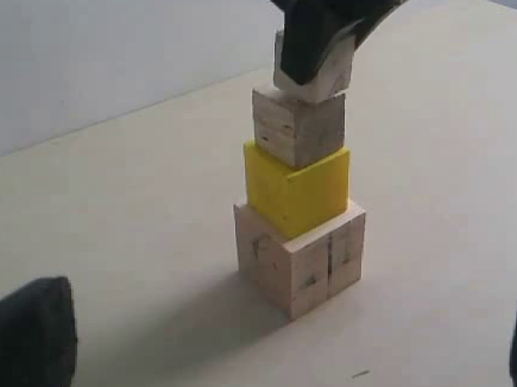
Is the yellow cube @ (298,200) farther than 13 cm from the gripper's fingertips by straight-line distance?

yes

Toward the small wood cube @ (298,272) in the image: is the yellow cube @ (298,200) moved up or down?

down

